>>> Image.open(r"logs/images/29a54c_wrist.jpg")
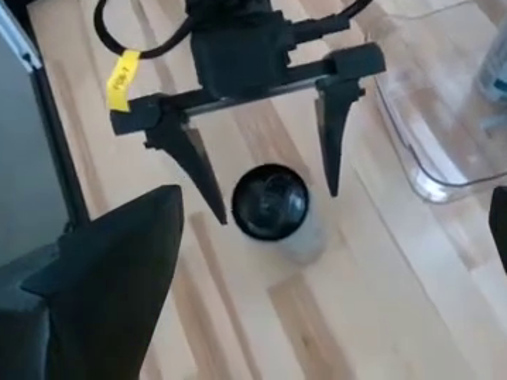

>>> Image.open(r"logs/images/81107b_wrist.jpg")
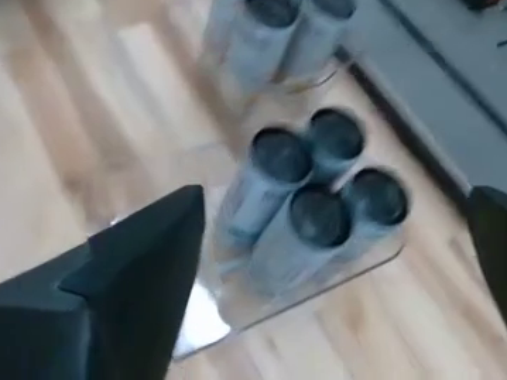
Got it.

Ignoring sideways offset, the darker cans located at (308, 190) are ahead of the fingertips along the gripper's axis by 22 cm.
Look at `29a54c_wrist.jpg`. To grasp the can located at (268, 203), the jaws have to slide left.
